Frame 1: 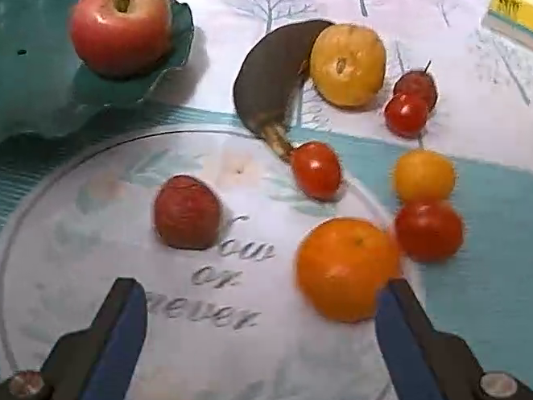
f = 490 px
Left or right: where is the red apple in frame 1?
left
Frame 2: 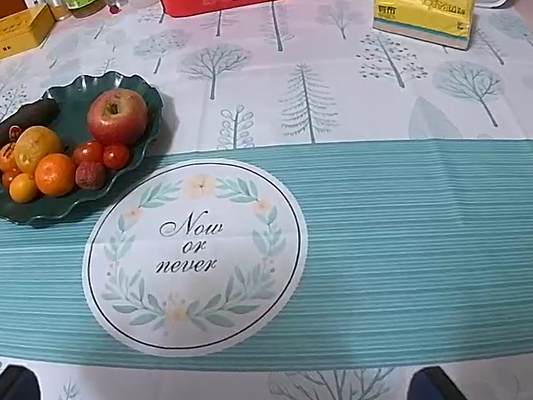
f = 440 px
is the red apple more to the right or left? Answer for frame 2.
left
